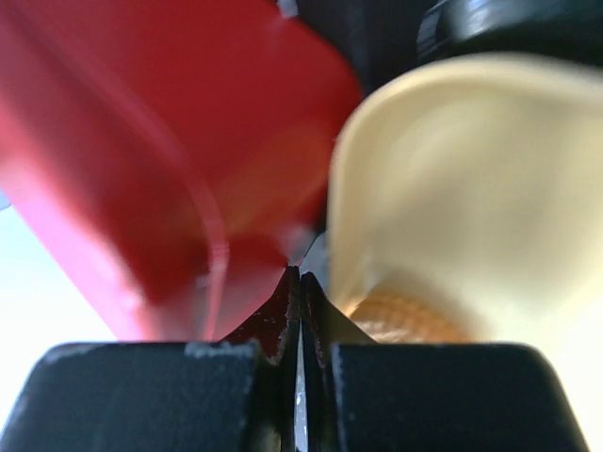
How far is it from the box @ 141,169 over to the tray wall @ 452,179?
approx. 72 mm
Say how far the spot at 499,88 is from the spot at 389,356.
approx. 59 mm
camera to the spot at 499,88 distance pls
approx. 68 mm
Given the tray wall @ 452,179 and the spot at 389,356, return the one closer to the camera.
the spot at 389,356
